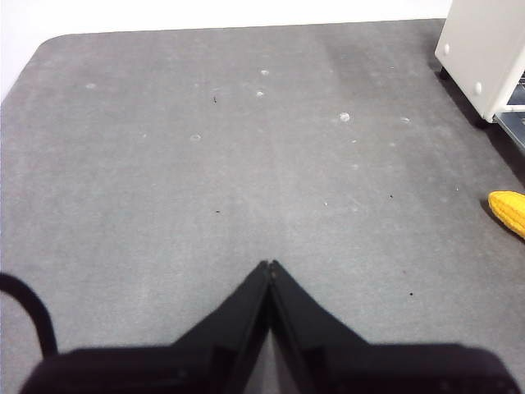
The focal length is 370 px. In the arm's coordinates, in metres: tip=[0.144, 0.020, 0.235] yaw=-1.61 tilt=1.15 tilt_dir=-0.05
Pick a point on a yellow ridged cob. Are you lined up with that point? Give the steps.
Yellow ridged cob: at (509, 212)
Going straight down, the gripper lands: below the image
Offset right in the image ≈ 0.270 m
Offset up in the image ≈ 0.218 m
Image right, in the arm's axes = (cos(yaw), sin(yaw)) = (cos(-1.61), sin(-1.61)) = (-0.039, -0.999)
Image up, in the arm's axes = (-sin(yaw), cos(yaw)) = (0.999, -0.039)
Move = offset right × image right + offset up × image up = 0.270 × (-0.039, -0.999) + 0.218 × (0.999, -0.039) = (0.207, -0.278) m
New position = tip + move = (0.144, 0.020) + (0.207, -0.278) = (0.351, -0.258) m
Distance to move = √(0.207² + (-0.278)²) = 0.347 m
Lined up (within 0.02 m)? 0.347 ≥ 0.02, so no
